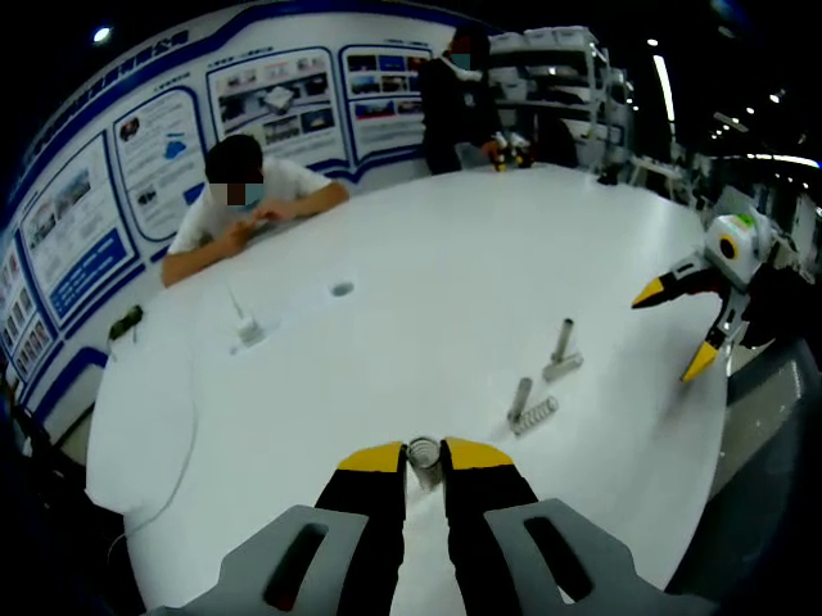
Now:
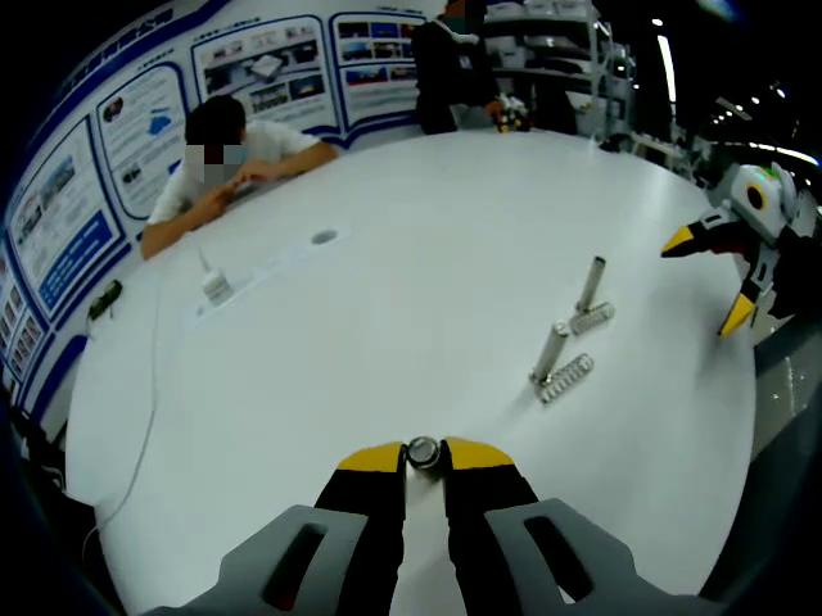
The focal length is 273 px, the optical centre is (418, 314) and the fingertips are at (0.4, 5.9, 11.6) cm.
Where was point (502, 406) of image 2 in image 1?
[484, 436]
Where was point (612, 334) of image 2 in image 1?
[579, 380]
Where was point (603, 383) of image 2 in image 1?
[568, 422]
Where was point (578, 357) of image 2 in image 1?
[546, 399]
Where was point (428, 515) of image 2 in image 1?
[428, 515]
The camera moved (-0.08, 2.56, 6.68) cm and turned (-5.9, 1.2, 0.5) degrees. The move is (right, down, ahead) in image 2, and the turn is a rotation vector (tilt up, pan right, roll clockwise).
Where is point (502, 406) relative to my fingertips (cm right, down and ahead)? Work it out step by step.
Same point in image 1: (484, 436)
Lens distortion: too large to triangulate
Estimated depth ≈ 17.4 cm
Right of the camera ≈ 5.8 cm
Down from the camera ≈ 6.3 cm
From the fingertips = (right, down, depth) - fingertips = (5.8, 6.3, 17.4) - (0.4, 5.9, 11.6) = (5.4, 0.4, 5.8) cm
Is that point where the fingertips would close? no
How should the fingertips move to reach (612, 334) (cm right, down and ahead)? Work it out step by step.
Same point in image 1: (579, 380)
Lens distortion: too large to triangulate
Estimated depth ≈ 20.2 cm
Right of the camera ≈ 17.6 cm
Down from the camera ≈ 1.8 cm
From the fingertips = (right, down, depth) - fingertips = (17.6, 1.8, 20.2) - (0.4, 5.9, 11.6) = (17.2, -4.1, 8.6) cm
Is that point where the fingertips would close? no
